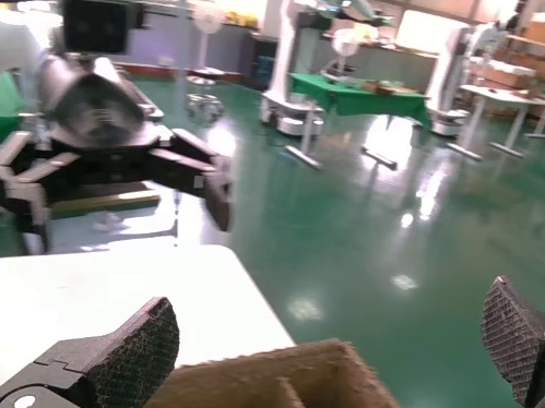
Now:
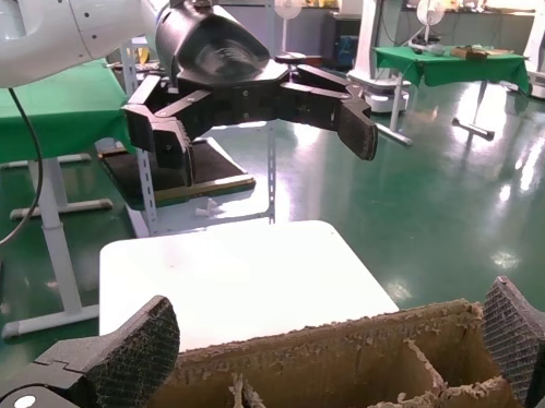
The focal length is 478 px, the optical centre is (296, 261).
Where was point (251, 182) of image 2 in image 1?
[156, 199]
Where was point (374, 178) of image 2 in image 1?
[284, 199]
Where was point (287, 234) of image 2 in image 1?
[188, 257]
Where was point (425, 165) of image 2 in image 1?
[333, 190]
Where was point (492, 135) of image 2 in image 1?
[395, 166]
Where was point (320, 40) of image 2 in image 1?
[239, 58]
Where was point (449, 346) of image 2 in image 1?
[322, 382]
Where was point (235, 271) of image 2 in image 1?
[128, 294]
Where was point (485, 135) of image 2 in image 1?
[390, 165]
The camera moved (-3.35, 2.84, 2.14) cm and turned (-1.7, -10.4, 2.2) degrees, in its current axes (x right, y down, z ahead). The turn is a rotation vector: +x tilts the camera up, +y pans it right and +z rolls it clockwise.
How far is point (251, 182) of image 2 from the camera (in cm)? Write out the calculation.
In image 1: (156, 199)
Lens distortion: small
Without the rotation = (156, 199) rotated by (1.7, 10.4, -2.2) degrees = (244, 191)
Shift in y = 191 - 182 = 9 px, too small to triangulate
Depth ≈ 200.6 cm
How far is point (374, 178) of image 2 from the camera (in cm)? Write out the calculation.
In image 1: (284, 199)
Lens distortion: small
Without the rotation = (284, 199) rotated by (1.7, 10.4, -2.2) degrees = (369, 183)
Shift in x = 369 - 374 = -5 px, too small to triangulate
Depth ≈ 325.4 cm
